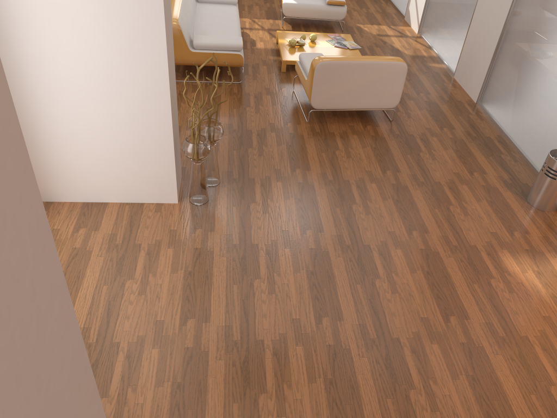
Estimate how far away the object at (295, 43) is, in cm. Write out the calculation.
Edge pixels: (287, 43), (305, 41)
True span ~ 22.8 cm
Span in the image = sqrt((305 - 287)**2 + (43 - 41)**2) = 18 px
Focal length ~ 480 px
Depth = focal length * true span / span in the image = 480 * 22.8 / 18 = 608.0 cm
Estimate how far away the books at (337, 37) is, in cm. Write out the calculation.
Edge pixels: (328, 34), (344, 41)
True span ~ 22.2 cm
Span in the image = sqrt((344 - 328)**2 + (41 - 34)**2) = 17 px
Depth = focal length * true span / span in the image = 480 * 22.2 / 17 = 626.8 cm
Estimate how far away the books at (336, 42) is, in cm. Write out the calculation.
Edge pixels: (326, 41), (345, 45)
True span ~ 24.8 cm
Span in the image = sqrt((345 - 326)**2 + (45 - 41)**2) = 19 px
Depth = focal length * true span / span in the image = 480 * 24.8 / 19 = 626.5 cm
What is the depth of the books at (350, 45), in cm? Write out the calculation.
Edge pixels: (342, 41), (360, 48)
True span ~ 25.4 cm
Span in the image = sqrt((360 - 342)**2 + (48 - 41)**2) = 19 px
Depth = focal length * true span / span in the image = 480 * 25.4 / 19 = 641.7 cm
